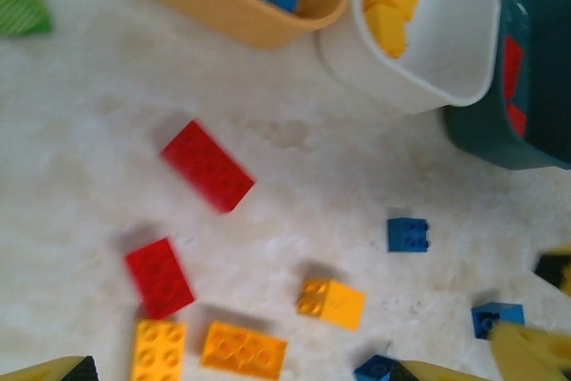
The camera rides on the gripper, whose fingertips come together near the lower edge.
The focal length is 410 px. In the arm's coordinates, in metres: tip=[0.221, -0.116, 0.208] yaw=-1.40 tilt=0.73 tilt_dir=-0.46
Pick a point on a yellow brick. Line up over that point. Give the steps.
Yellow brick: pixel (156, 370)
Going straight down, the gripper lands at: (104, 311)
Gap right in the picture ≈ 0.031 m
Gap up in the picture ≈ -0.037 m
Picture right, in the arm's axes = (cos(yaw), sin(yaw)) = (cos(-1.40), sin(-1.40)) = (0.170, -0.985)
Picture up, in the arm's axes = (-sin(yaw), cos(yaw)) = (0.985, 0.170)
Move = gap right × picture right + gap up × picture up = 0.031 × (0.170, -0.985) + (-0.037) × (0.985, 0.170) = (-0.031, -0.037) m
New position = tip + move = (0.221, -0.116) + (-0.031, -0.037) = (0.190, -0.153) m
Distance to move = √((-0.031)² + (-0.037)²) = 0.048 m
Lined up before the move (within 0.02 m)? 0.048 ≥ 0.02, so no
